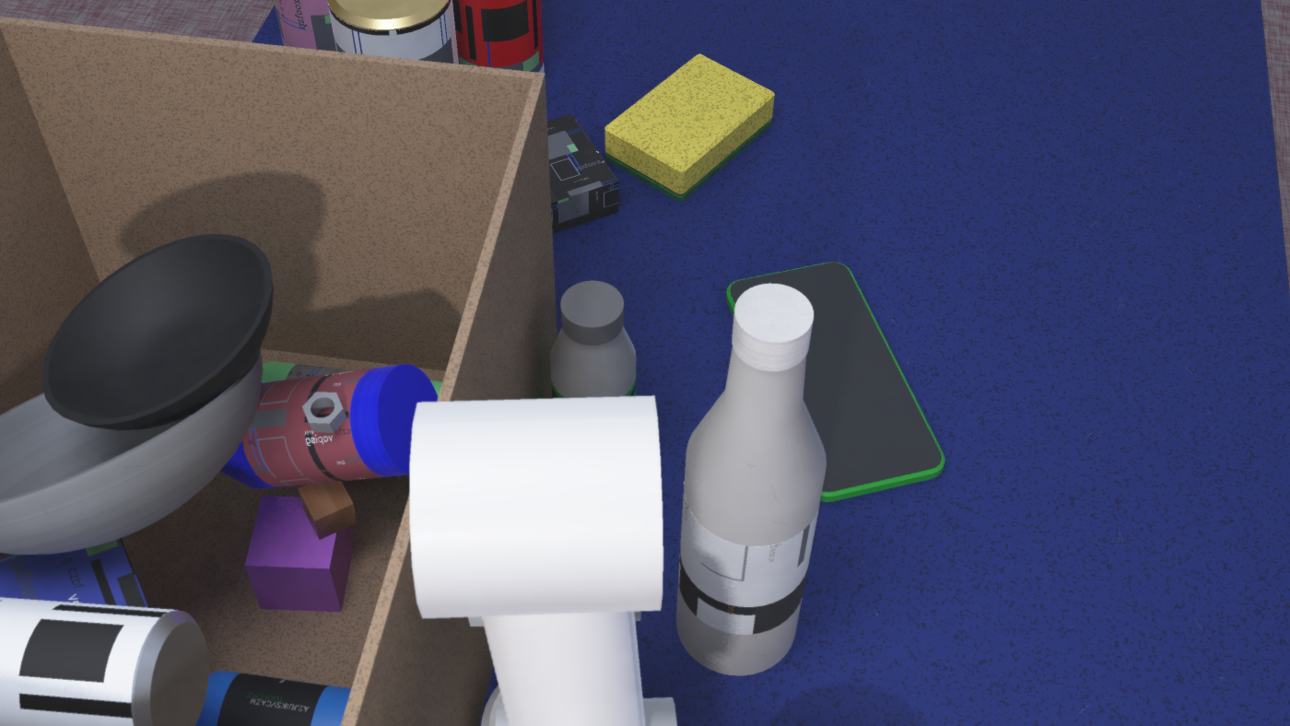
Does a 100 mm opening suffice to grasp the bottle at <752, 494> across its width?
yep
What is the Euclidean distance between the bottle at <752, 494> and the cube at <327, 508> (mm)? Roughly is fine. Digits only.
217
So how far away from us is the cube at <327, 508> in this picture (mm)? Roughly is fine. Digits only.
702
